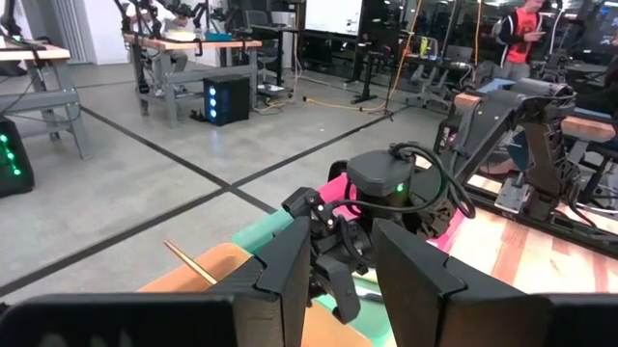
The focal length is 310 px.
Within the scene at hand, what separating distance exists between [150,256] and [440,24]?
3.788 meters

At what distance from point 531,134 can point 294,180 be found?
1934 mm

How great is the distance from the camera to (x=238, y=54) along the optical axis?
3.647 metres

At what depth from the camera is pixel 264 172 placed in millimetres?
2460

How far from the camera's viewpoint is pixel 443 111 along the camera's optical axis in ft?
14.263

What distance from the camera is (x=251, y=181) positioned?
232.4 cm

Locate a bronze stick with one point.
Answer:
[189,263]

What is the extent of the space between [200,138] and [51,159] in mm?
1129

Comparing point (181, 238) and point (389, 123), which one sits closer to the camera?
point (181, 238)

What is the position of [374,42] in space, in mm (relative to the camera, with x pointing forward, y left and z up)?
(3635, -722, 1561)

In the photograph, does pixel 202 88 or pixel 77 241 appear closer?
pixel 77 241

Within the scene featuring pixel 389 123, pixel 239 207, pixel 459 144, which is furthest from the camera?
pixel 389 123

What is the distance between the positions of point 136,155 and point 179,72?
1.007m

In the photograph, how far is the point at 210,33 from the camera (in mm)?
3159

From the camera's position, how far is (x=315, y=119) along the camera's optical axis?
145.50 inches

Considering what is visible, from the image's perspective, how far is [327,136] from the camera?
10.602 ft

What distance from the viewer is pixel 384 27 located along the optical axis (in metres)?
3.533

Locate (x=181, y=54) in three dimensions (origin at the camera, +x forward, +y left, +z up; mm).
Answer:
(3113, 1314, 1224)
